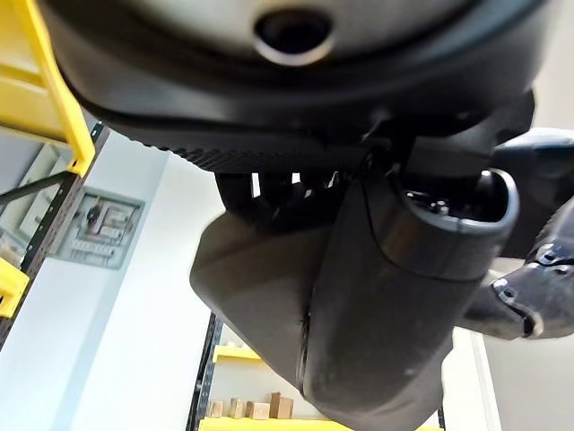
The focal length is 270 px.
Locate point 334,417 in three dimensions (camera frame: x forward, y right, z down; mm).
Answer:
(95, 12, 67)

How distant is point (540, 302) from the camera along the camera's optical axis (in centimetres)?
11.4

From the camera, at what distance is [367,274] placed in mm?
65

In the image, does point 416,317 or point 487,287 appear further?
point 487,287

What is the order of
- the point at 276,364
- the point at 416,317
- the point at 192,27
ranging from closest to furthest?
1. the point at 192,27
2. the point at 416,317
3. the point at 276,364

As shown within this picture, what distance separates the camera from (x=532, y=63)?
0.147 feet

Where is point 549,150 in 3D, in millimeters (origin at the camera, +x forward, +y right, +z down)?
(142, 134, -41)

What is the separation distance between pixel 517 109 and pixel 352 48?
1.42 inches

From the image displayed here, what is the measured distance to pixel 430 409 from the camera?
109mm

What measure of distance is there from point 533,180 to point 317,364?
0.151 meters

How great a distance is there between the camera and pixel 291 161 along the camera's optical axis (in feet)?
0.219

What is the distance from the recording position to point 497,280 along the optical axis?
0.408 ft

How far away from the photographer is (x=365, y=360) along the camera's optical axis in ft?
0.251

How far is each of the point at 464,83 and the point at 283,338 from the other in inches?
3.60

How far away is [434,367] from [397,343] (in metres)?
0.024

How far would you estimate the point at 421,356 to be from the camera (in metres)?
0.073

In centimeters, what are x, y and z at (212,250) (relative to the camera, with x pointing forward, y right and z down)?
(9.6, -3.1, 0.8)

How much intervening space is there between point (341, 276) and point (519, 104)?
5.2 cm

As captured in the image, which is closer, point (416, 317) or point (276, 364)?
point (416, 317)

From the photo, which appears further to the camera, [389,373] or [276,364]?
[276,364]

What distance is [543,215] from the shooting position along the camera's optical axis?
145 mm

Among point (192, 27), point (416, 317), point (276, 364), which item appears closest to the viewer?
point (192, 27)

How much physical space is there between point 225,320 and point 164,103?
0.079 metres
